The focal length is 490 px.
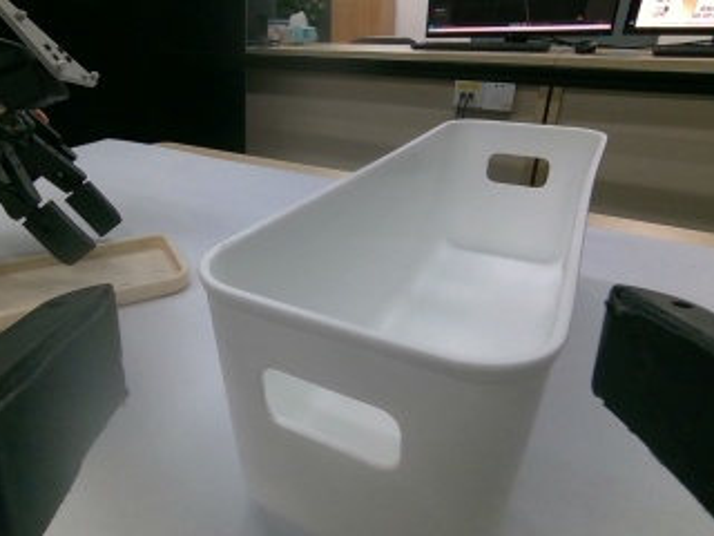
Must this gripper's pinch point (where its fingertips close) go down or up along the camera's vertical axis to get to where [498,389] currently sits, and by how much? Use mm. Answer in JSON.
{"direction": "down", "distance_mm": 20}

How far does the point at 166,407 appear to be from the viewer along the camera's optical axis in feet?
0.72

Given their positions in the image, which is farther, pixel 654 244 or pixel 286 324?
pixel 654 244

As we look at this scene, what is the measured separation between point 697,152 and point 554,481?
1.41 meters

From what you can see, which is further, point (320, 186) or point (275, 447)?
point (320, 186)

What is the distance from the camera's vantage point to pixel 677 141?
1323 mm

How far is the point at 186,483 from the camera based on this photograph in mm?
184

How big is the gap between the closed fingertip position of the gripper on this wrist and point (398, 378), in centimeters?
2.2

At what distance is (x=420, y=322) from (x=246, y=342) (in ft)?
0.57

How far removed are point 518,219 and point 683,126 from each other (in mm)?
1222

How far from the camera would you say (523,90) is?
142.0cm

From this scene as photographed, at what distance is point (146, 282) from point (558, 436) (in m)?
0.25

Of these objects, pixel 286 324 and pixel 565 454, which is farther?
pixel 565 454

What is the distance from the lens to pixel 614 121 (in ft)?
4.48

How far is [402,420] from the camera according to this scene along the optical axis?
0.12 metres

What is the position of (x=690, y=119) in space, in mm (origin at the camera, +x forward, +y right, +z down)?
(1292, 832, -373)

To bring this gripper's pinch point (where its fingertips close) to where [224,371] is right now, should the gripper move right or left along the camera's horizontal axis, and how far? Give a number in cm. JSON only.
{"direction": "left", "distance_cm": 3.9}

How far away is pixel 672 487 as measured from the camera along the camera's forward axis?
0.668 feet

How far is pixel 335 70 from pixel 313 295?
3.878 feet

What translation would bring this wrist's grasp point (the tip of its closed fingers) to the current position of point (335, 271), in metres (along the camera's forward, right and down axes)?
(0.112, -0.008, -0.005)

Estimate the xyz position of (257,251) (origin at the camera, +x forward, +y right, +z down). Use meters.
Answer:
(0.165, -0.034, -0.006)

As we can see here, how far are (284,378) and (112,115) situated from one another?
63.72 inches

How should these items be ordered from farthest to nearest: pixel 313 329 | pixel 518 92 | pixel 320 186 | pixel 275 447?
pixel 518 92
pixel 320 186
pixel 275 447
pixel 313 329

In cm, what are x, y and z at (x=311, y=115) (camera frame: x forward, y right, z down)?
(172.4, -16.7, -54.7)

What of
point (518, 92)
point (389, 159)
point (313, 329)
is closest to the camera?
point (313, 329)

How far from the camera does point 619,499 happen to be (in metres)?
0.20

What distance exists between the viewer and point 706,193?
1.34 m
